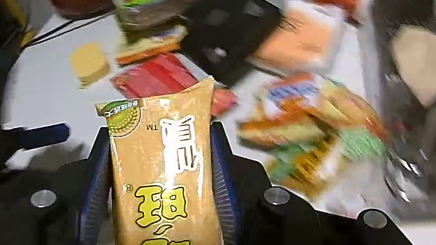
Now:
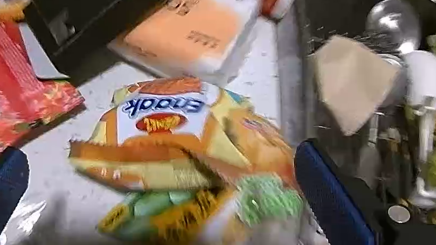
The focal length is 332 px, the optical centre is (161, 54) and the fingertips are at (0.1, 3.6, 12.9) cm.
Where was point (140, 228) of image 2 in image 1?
[285, 167]
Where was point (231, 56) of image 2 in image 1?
[328, 55]
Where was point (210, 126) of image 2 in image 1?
[322, 100]
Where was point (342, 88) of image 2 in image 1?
[418, 70]
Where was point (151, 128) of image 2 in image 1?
[286, 106]
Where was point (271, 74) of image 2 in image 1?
[358, 64]
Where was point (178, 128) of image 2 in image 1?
[302, 103]
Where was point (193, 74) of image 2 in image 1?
[305, 70]
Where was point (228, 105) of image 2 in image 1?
[331, 88]
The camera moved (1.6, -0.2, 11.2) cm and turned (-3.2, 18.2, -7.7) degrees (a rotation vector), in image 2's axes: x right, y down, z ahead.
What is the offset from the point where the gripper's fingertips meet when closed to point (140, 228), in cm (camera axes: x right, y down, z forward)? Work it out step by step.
Same point in image 1: (285, 167)
Lens distortion: large, but it has little effect on this depth
Without the rotation = (285, 167) rotated by (3.2, -18.2, 7.7) degrees = (160, 149)
Disparity in y = 149 - 228 = -79 px
Pixels from centre = 149 - 54 = 95 px
Depth = (focal length × move down - pixels from centre × move ahead) / disparity = (332 × (-0.2) - 95 × 11.2) / (-79) = (-66.4 - 1064) / (-79) = -1130.4 / (-79) = 14.3 cm
Right of the camera ≈ -1.0 cm
Down from the camera ≈ 8.3 cm
From the fingertips = (right, down, depth) - fingertips = (-1.0, 8.3, 14.3) - (0.1, 3.6, 12.9) = (-1.1, 4.7, 1.4) cm
Between the fingers? no
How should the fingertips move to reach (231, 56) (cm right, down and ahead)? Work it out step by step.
Same point in image 1: (328, 55)
Lens distortion: too large to triangulate
Estimated depth ≈ 21.4 cm
Right of the camera = (x - centre x) × depth / focal length = (231 - 161) × 21.4 / 332 = 4.5 cm
Down from the camera = (y - centre y) × depth / focal length = (56 - 54) × 21.4 / 332 = 0.1 cm
From the fingertips = (right, down, depth) - fingertips = (4.5, 0.1, 21.4) - (0.1, 3.6, 12.9) = (4.4, -3.5, 8.5) cm
Between the fingers? no
